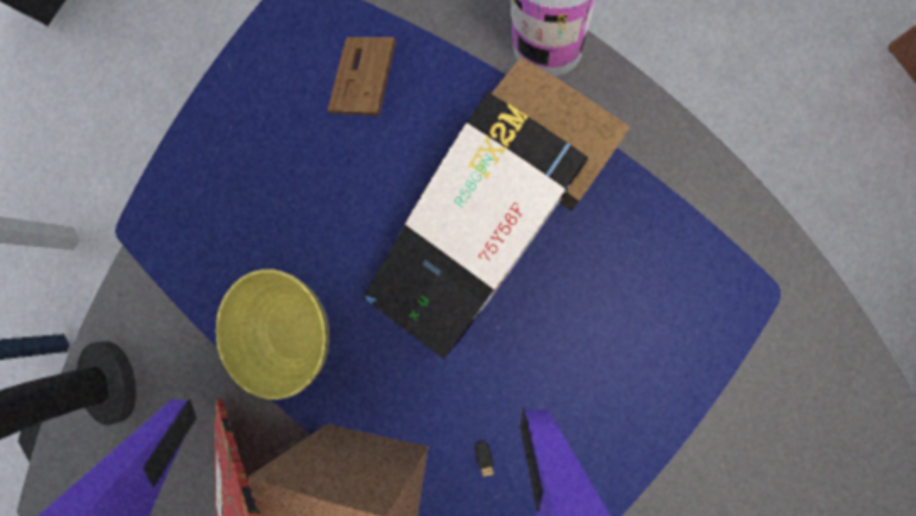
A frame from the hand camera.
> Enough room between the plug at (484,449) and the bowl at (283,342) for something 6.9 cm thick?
Yep
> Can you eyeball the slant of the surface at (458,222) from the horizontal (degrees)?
18
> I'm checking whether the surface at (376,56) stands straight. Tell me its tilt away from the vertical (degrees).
90
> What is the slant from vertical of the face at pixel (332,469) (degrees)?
0
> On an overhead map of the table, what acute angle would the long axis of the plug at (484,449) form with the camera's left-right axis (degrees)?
76
